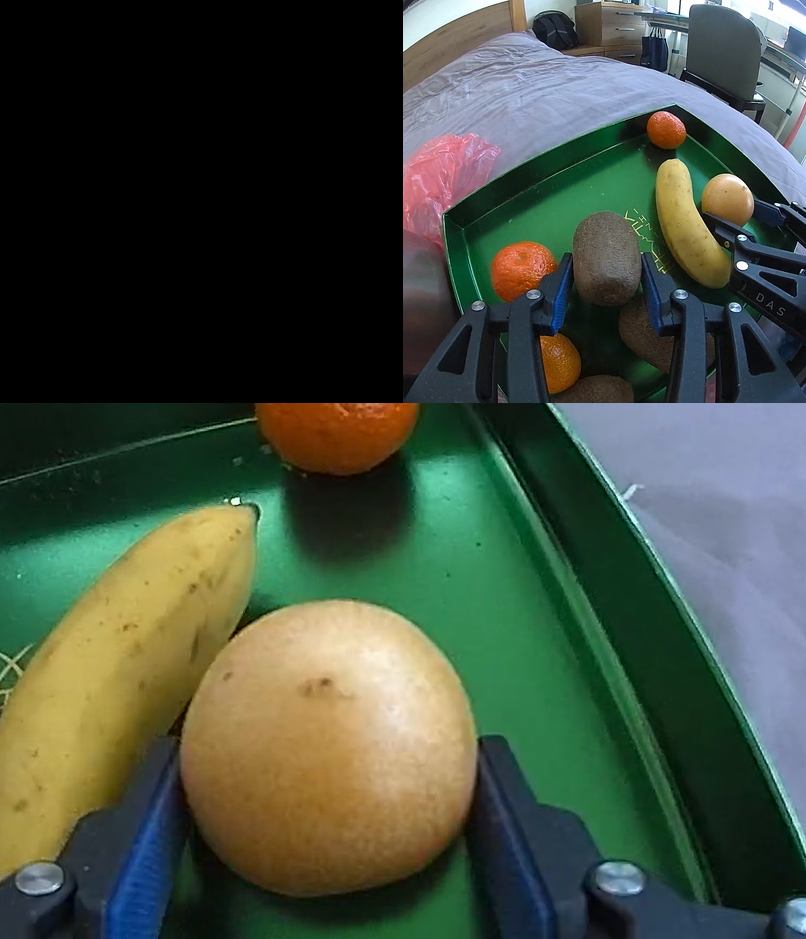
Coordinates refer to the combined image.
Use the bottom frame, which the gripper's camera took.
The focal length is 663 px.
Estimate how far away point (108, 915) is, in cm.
7.1
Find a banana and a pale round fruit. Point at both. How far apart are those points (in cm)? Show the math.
Banana: at (111, 674), depth ≈ 11.8 cm
Pale round fruit: at (329, 744), depth ≈ 8.9 cm
Offset in the image plane ≈ 4.1 cm
Depth offset = 11.8 - 8.9 = 2.9 cm
Distance = √(offset in the image plane² + depth offset²) = √(4.1² + 2.9²) = 5.0 cm
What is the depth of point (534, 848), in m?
0.08
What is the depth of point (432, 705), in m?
0.10
